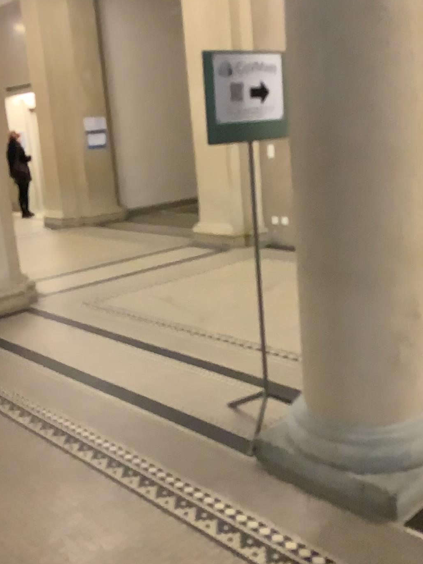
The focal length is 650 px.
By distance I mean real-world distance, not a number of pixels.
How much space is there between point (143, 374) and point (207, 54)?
2.08 metres

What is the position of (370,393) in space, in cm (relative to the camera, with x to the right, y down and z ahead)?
(63, 44, 260)

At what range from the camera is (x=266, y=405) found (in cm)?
345

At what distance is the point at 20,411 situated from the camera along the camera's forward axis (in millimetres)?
3688

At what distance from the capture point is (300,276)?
8.64 ft

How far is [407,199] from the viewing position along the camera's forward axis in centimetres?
244

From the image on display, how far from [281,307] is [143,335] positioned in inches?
41.8

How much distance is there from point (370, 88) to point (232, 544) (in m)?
1.71

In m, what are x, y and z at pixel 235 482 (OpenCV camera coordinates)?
(0.10, 0.84, 2.79)

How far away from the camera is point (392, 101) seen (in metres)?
2.34

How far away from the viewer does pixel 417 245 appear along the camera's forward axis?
2.49 metres

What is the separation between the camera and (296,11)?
234 centimetres

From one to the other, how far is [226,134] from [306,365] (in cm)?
107

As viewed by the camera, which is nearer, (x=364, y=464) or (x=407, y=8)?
(x=407, y=8)

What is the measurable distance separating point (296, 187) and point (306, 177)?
67mm

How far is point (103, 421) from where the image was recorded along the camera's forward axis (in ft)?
11.5

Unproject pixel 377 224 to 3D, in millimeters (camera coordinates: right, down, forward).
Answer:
(621, -217, 2427)

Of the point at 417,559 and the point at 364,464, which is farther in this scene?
the point at 364,464

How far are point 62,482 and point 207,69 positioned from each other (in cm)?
191

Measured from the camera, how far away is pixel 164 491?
2.76 meters
